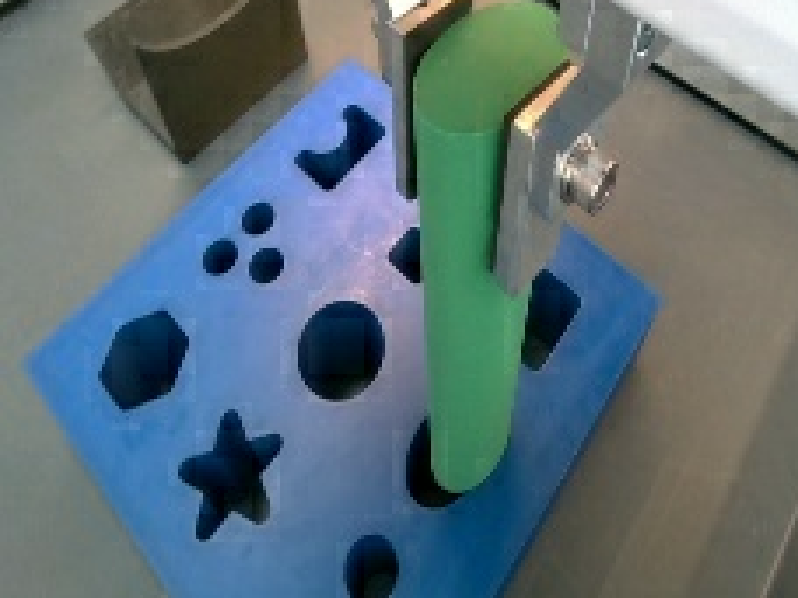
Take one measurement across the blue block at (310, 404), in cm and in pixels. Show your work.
Actual size ≈ 22.7 cm
Endpoints: (128, 266), (515, 561)
Size in the image = √((515 − 128)² + (561 − 266)²) = 487 px
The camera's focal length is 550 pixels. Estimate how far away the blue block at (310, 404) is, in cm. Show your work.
Depth = focal length × actual size ÷ size in the image = 550 × 22.7 ÷ 487 = 25.6 cm
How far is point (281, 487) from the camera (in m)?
0.239
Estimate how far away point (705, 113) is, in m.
0.403
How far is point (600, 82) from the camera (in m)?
0.097
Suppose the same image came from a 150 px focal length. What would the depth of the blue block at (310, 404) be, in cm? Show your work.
Depth = focal length × actual size ÷ size in the image = 150 × 22.7 ÷ 487 = 7.0 cm
